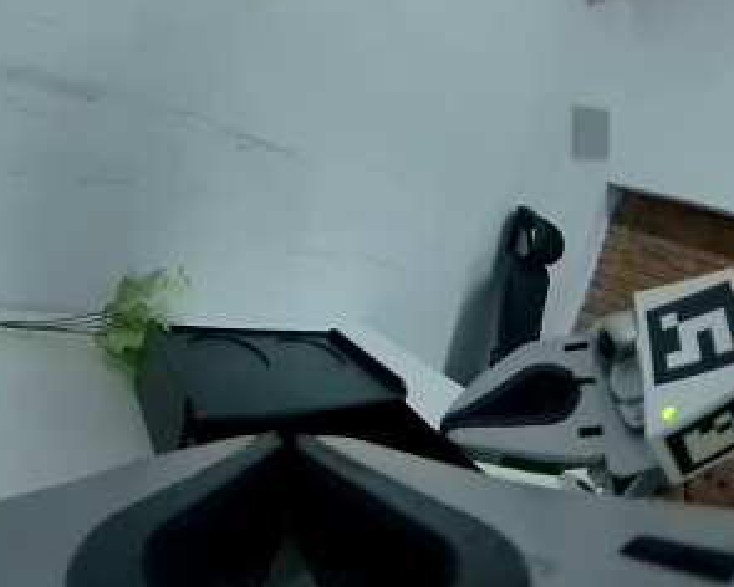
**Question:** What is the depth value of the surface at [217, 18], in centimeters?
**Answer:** Around 40.0 cm

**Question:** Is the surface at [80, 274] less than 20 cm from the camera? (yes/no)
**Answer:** No

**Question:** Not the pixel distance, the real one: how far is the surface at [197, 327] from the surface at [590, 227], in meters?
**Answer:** Around 1.676 m

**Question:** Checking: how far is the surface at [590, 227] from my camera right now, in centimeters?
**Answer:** Around 155.1 cm

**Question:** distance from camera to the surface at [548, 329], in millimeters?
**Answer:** Around 1626 mm

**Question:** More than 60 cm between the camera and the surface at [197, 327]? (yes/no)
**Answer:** No

